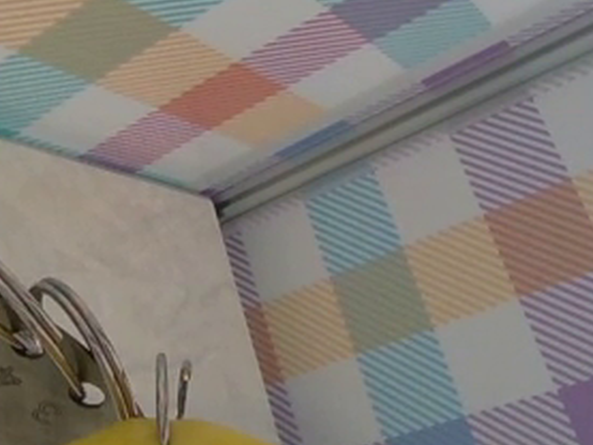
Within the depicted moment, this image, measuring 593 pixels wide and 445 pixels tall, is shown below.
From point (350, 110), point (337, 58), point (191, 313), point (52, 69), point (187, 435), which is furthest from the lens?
point (350, 110)

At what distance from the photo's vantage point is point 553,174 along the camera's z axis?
850mm

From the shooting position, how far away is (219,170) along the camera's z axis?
0.915 m

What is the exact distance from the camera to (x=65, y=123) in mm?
704

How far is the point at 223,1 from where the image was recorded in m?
0.608

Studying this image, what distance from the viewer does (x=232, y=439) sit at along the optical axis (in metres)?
0.086

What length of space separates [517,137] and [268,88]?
264mm

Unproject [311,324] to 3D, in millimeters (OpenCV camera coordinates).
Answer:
(13, 109, 943)

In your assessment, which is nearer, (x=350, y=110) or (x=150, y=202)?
(x=150, y=202)

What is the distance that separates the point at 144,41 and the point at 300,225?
385 millimetres

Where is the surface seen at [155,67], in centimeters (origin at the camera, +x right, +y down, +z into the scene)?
(-11.4, -12.6, 66.8)

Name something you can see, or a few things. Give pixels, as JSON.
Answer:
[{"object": "keyring", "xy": [3, 287]}]

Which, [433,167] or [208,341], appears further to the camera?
[433,167]

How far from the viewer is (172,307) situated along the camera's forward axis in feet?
2.553

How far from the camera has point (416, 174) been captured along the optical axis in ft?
2.987

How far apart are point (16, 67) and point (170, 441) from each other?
1.864 ft

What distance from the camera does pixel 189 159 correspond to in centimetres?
86.3

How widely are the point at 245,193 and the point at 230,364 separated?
21.8cm
